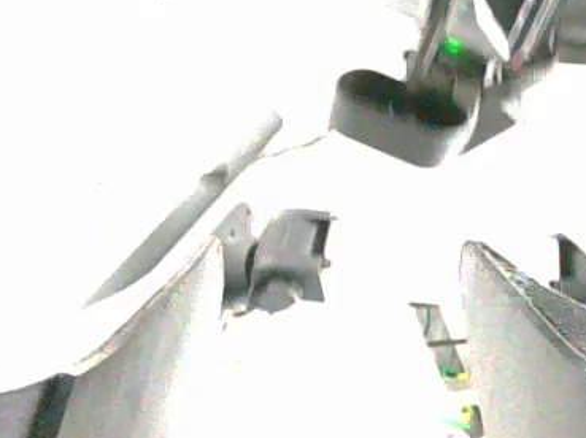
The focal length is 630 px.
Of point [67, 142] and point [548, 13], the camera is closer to point [548, 13].
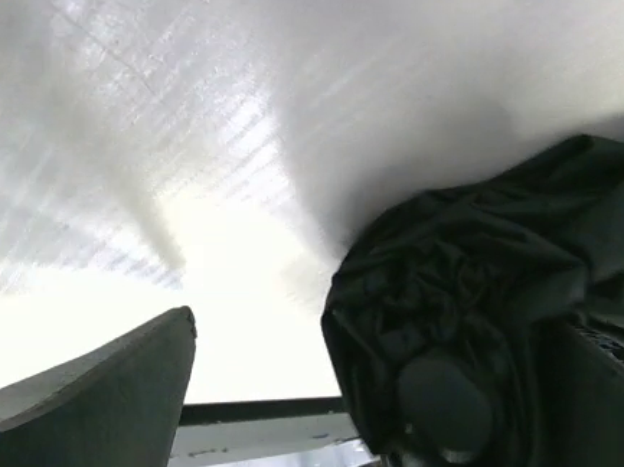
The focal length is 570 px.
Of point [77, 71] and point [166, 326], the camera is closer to point [77, 71].
